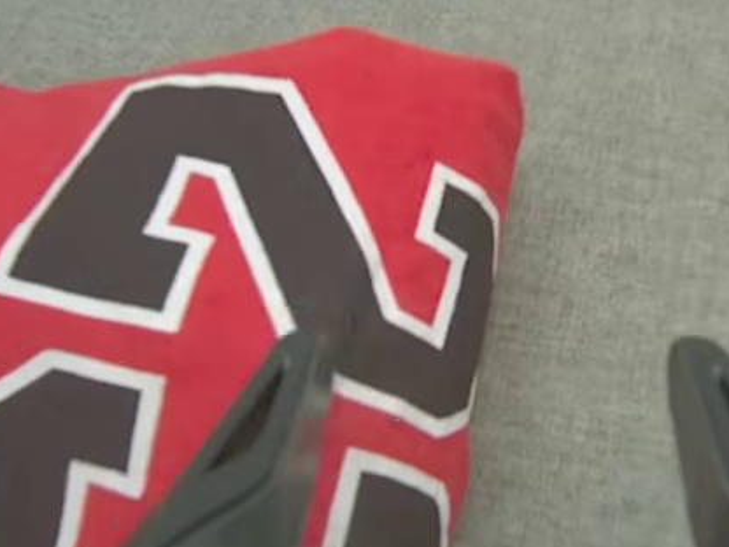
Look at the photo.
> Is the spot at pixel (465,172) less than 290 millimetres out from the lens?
Yes
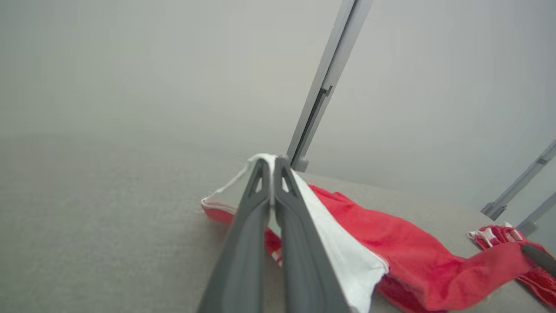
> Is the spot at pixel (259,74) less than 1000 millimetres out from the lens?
Yes
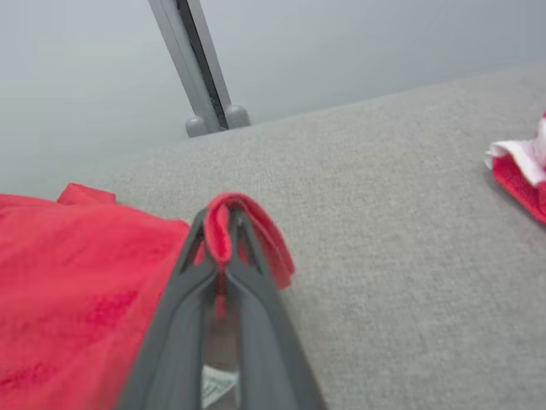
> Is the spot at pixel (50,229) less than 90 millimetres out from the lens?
No
